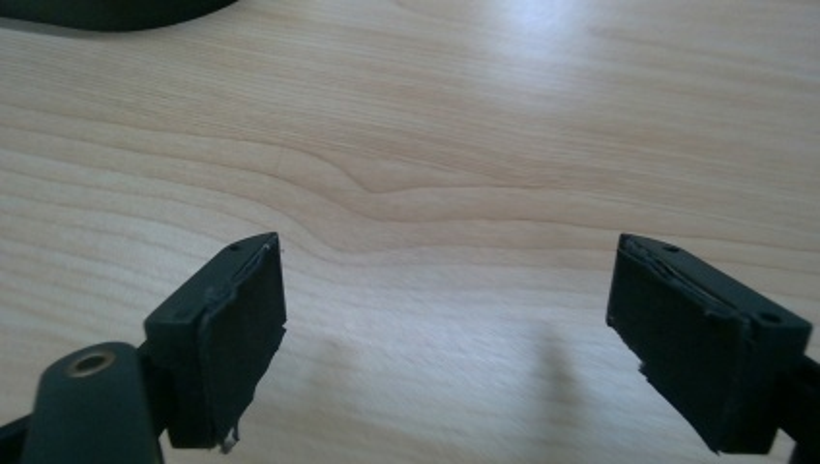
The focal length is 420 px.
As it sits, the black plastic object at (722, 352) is five centimetres tall.
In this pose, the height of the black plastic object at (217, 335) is five centimetres.
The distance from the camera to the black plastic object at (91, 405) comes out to six centimetres.
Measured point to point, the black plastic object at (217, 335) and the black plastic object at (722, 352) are ten centimetres apart.
